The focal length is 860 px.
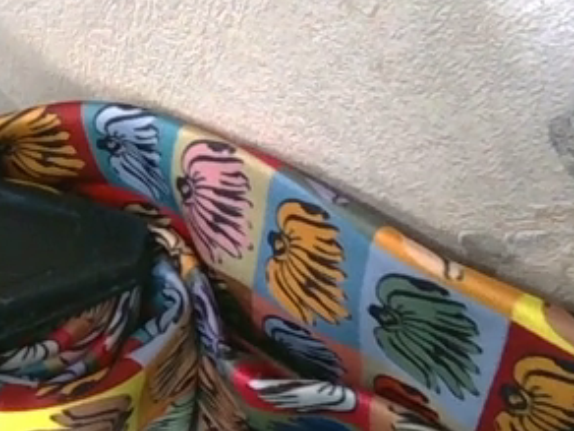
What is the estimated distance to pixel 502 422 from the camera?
109 mm

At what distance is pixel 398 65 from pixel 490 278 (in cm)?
2.9

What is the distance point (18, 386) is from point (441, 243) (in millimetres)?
65

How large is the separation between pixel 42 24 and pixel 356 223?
0.254 feet

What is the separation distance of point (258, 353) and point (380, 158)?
0.141 ft

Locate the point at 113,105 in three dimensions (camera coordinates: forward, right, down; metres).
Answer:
(0.145, -0.030, -0.019)

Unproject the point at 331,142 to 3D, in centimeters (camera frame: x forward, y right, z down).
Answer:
(12.1, 0.6, -1.0)

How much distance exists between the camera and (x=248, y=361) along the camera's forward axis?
0.138 m

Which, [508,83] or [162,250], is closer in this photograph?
[508,83]

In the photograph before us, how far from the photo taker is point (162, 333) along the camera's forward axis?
139 millimetres

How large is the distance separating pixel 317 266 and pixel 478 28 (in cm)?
4.2

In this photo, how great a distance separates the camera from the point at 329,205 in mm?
121

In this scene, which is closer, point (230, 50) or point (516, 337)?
point (516, 337)

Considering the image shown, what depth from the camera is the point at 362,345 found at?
12.2 centimetres

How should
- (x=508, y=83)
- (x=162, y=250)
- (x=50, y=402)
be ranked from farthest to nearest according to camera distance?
1. (x=162, y=250)
2. (x=50, y=402)
3. (x=508, y=83)

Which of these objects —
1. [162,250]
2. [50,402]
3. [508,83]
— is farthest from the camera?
[162,250]

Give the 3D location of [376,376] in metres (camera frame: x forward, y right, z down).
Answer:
(0.123, 0.013, 0.023)

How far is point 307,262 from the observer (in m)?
0.125

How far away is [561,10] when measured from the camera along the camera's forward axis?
0.300ft

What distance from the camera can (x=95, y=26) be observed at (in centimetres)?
14.8

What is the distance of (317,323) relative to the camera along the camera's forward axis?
0.419 ft

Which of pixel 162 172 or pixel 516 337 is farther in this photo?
pixel 162 172
